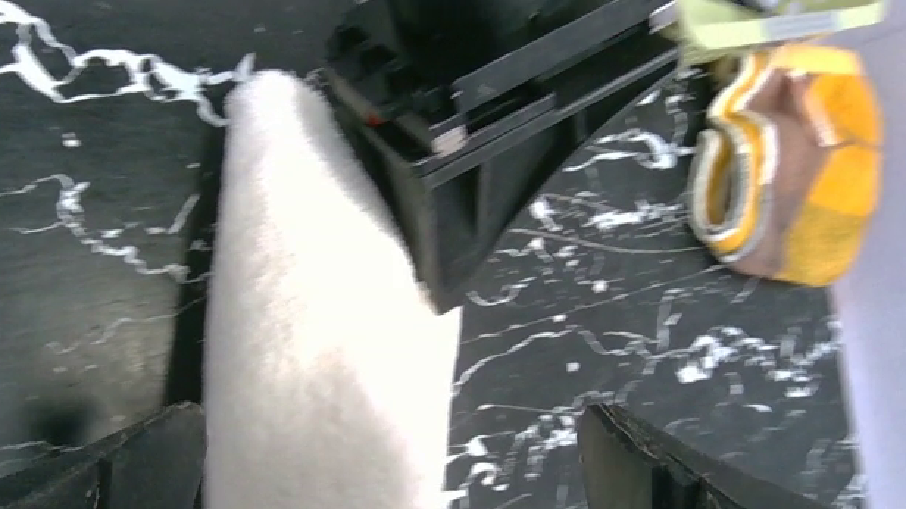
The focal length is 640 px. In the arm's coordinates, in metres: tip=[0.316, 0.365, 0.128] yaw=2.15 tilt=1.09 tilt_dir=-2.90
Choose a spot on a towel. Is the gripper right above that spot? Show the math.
Towel: at (331, 346)
Spot straight below the gripper: (277, 416)
Offset right in the picture ≈ 0.016 m
Offset up in the picture ≈ 0.023 m
Picture right, in the arm's axes = (cos(yaw), sin(yaw)) = (cos(2.15), sin(2.15)) = (-0.547, 0.837)
Picture up, in the arm's axes = (-sin(yaw), cos(yaw)) = (-0.837, -0.547)
Move = offset right × picture right + offset up × picture up = 0.016 × (-0.547, 0.837) + 0.023 × (-0.837, -0.547) = (-0.028, 0.001) m
Goal = tip + move = (0.316, 0.365) + (-0.028, 0.001) = (0.288, 0.366) m
Distance to move = √((-0.028)² + 0.001²) = 0.028 m
Lined up (within 0.02 m)? 0.028 ≥ 0.02, so no
